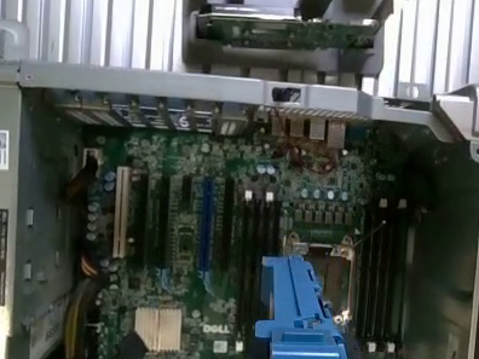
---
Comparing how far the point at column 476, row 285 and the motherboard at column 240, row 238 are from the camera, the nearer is the point at column 476, row 285.
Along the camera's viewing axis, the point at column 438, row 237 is 0.421 metres out.
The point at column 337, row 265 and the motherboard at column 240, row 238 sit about 0.104 metres from each other.
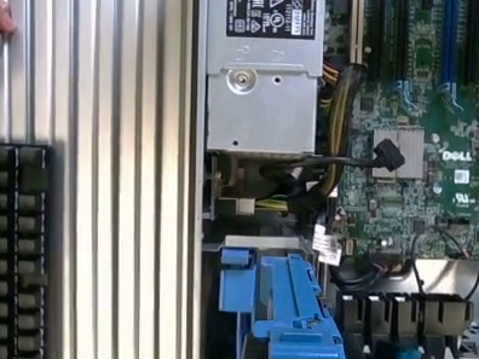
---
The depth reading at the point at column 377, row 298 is 0.352 metres.
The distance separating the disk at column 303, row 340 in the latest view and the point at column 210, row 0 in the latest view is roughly 0.214 metres.
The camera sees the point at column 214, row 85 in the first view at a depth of 0.325 metres.
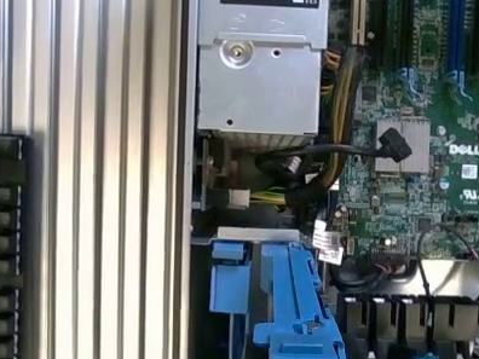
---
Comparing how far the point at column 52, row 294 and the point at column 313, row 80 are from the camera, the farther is the point at column 52, row 294.
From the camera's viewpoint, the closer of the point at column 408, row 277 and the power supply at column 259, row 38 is the power supply at column 259, row 38.
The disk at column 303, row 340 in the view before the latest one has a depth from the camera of 0.123 metres.
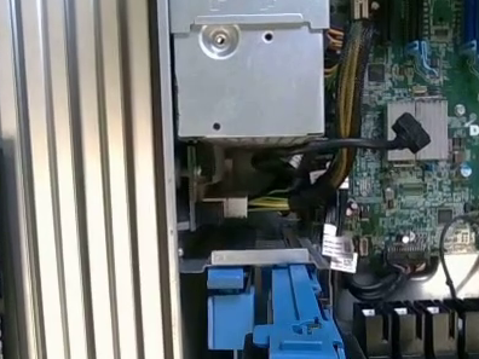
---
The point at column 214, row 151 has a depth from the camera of 0.257 metres.
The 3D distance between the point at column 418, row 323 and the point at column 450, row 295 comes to 0.099 metres.
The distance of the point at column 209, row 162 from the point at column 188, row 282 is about 0.065 metres.
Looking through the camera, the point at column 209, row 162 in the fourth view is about 0.252 metres away.
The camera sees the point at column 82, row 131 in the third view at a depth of 0.426 metres.
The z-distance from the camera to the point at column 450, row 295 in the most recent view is 0.360 metres.
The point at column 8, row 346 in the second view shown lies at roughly 0.427 metres from the camera.
